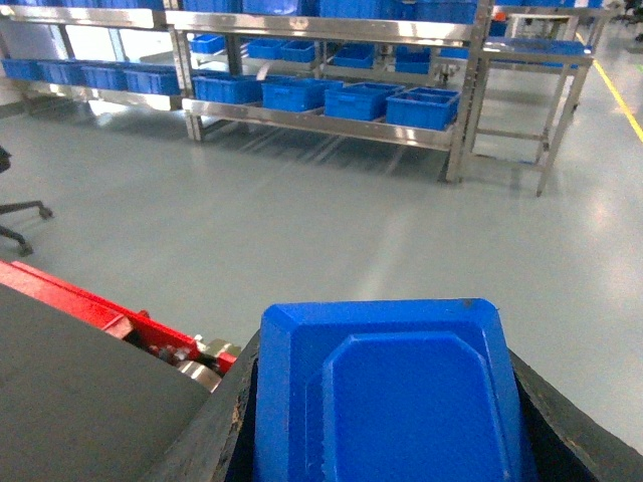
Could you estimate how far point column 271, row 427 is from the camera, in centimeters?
6.6 cm.

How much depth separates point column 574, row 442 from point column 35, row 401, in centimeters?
31.3 cm.

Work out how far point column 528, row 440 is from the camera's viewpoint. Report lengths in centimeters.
7.0 cm.

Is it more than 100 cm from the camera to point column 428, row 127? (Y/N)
Y.

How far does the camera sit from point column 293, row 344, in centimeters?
6.8 cm.

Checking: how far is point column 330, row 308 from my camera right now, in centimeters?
7.5 cm.

